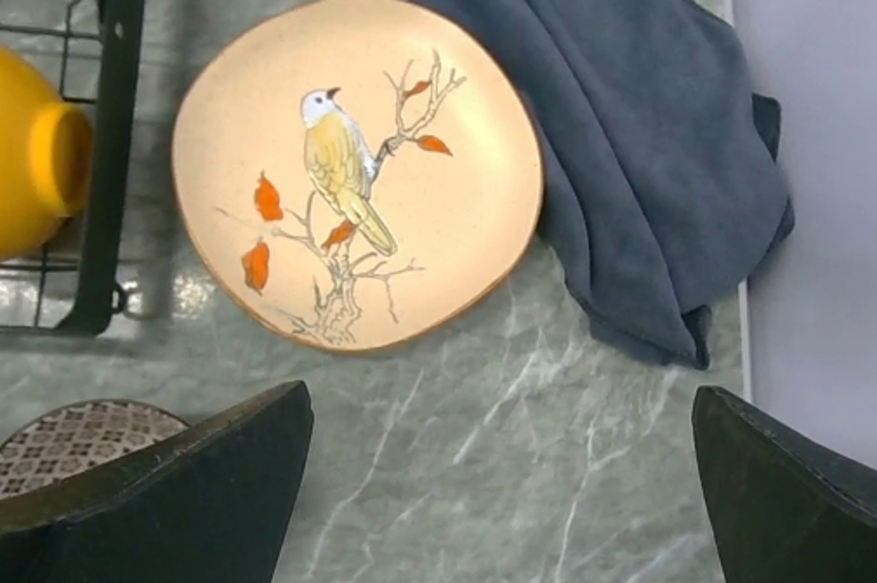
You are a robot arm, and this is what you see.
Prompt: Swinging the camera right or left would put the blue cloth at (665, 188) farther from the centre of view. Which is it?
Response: Left.

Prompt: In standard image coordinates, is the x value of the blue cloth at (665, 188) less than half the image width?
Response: No.

